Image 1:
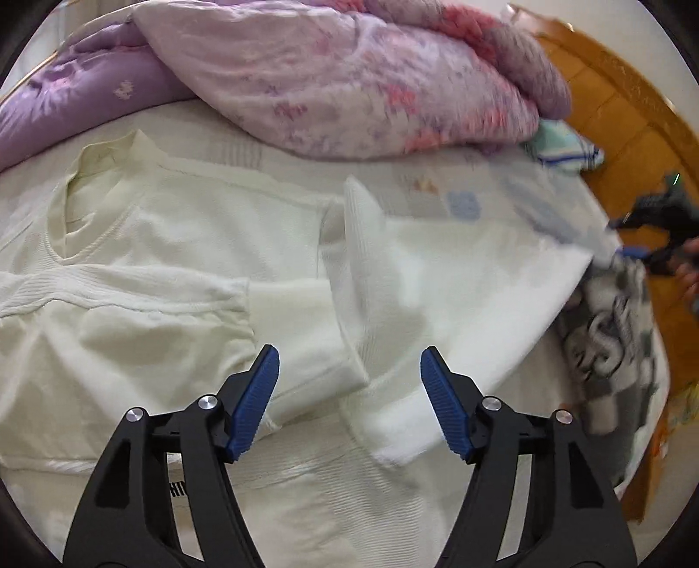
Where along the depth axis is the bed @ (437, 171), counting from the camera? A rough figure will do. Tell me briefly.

Around 307 mm.

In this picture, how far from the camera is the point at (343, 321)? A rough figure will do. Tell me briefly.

That's 179 mm.

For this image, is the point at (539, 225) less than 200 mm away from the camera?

No

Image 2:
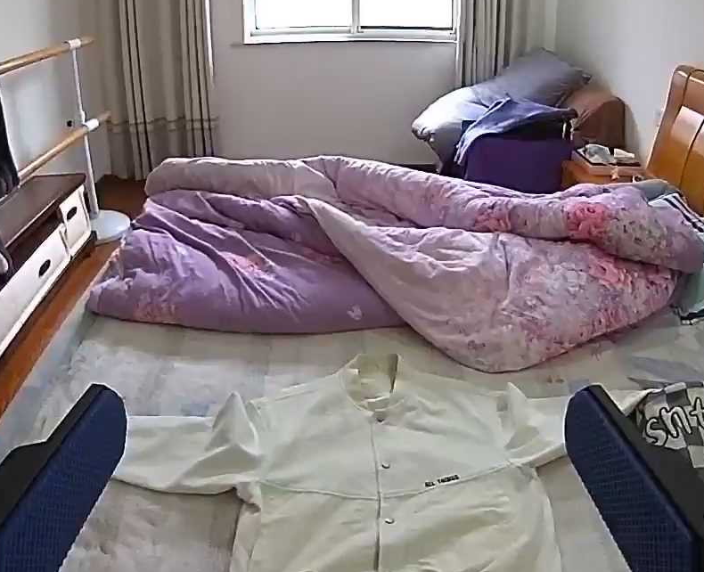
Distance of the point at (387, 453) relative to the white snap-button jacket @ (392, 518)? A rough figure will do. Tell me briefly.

They're about 147 mm apart.

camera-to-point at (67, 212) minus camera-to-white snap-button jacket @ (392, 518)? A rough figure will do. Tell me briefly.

1480 mm.

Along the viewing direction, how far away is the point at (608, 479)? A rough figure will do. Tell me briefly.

Looks like 92 mm.

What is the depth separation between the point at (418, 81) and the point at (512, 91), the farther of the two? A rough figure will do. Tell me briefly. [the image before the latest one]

Depth difference is 56 mm.

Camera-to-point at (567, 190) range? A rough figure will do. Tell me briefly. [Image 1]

I'd say 508 mm.

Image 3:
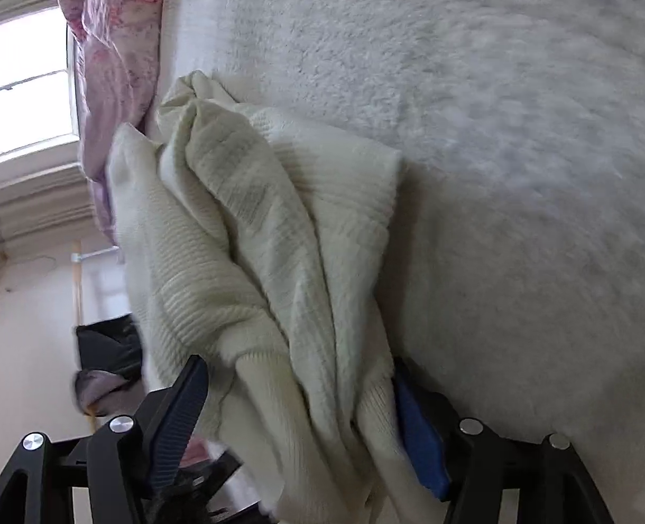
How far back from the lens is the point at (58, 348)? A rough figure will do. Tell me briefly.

1761 mm from the camera.

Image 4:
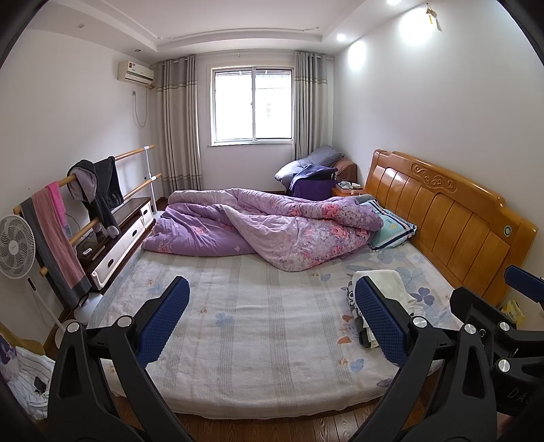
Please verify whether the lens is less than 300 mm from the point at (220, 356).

No

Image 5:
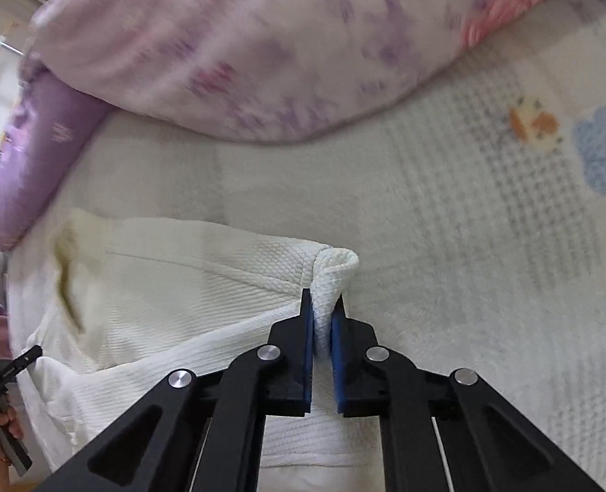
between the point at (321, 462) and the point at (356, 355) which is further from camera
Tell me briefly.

The point at (321, 462) is deeper.

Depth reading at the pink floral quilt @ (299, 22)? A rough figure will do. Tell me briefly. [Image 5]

It's 105 mm away.

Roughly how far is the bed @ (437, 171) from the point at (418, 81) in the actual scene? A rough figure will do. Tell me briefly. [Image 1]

The distance is about 121 mm.

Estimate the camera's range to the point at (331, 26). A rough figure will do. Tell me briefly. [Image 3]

I'd say 91 mm.

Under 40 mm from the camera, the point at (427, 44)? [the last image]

No

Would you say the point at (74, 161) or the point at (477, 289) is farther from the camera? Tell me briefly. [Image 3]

The more distant is the point at (74, 161).

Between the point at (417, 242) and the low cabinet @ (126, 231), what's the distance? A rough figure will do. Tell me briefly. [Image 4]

I'd say 2640 mm.

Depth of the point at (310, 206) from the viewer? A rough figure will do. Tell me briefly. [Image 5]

Its depth is about 160 mm.

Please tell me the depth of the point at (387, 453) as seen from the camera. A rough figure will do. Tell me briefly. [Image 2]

It's 938 mm away.

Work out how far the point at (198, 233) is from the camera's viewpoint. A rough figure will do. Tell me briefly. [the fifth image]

178 mm or so.

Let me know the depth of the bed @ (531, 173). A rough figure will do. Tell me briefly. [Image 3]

Roughly 56 mm.

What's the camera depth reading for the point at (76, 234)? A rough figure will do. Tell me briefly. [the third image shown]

Close to 2634 mm.

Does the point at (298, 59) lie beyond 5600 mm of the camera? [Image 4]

No

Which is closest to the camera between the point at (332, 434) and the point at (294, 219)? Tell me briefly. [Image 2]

Looks like the point at (332, 434).

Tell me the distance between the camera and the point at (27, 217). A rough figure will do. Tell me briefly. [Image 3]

It's roughly 2146 mm from the lens.

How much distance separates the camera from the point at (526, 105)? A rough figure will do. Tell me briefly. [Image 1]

It's 329 mm away.

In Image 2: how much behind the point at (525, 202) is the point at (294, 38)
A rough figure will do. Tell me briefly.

By about 1730 mm.

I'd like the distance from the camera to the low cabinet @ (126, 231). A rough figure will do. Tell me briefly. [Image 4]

It's roughly 1805 mm from the lens.

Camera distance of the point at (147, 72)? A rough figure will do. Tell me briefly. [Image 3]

The point at (147, 72) sits about 429 mm away.

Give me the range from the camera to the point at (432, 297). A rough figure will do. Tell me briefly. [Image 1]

Its depth is about 211 mm.

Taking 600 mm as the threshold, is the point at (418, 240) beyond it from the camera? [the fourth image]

Yes

